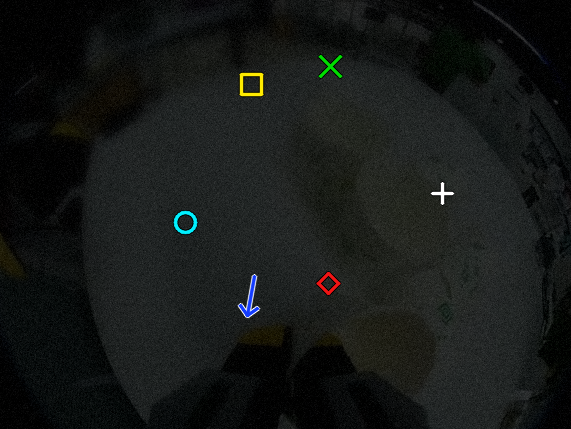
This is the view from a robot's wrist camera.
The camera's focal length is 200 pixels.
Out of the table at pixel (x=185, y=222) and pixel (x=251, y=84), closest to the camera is the table at pixel (x=185, y=222).
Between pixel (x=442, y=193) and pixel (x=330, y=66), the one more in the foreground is pixel (x=442, y=193).
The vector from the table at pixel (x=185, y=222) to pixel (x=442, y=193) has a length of 26.9 cm.
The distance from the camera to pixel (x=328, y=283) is 15.5 cm.
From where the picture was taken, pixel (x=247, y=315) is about 13.7 cm away.
